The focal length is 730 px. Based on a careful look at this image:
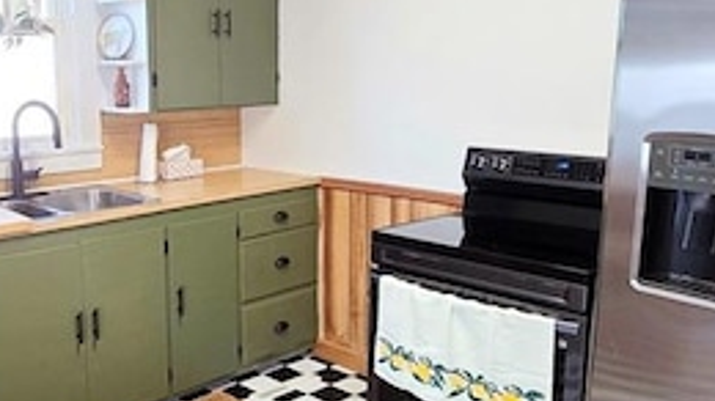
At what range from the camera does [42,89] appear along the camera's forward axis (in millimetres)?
3025

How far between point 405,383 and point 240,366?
1.11 metres

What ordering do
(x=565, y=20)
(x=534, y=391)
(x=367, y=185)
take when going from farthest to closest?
(x=367, y=185), (x=565, y=20), (x=534, y=391)

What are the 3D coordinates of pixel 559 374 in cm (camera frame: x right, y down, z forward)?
(53, 47, 208)

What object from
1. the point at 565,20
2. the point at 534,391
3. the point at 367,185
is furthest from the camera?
the point at 367,185

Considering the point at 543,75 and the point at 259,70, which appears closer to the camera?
the point at 543,75

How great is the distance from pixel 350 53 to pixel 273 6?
1.72 ft

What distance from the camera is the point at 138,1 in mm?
3050

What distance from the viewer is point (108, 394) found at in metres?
2.75

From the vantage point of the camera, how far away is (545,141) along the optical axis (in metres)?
2.78

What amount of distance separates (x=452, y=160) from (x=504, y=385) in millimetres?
1148

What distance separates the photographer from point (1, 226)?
2361 mm

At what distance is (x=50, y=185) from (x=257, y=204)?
3.02 feet

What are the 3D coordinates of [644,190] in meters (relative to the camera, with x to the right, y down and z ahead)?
(0.65, -0.03, 1.76)

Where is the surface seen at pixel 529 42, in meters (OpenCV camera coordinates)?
(0.62, -0.60, 2.80)

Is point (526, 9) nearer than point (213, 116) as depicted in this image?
Yes

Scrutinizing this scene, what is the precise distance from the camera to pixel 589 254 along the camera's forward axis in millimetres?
2227

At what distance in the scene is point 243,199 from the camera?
10.4 ft

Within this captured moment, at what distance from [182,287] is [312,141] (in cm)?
101

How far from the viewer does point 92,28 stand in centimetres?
314

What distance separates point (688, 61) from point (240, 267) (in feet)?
6.75

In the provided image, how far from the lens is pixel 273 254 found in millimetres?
3341

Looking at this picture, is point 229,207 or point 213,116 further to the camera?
point 213,116
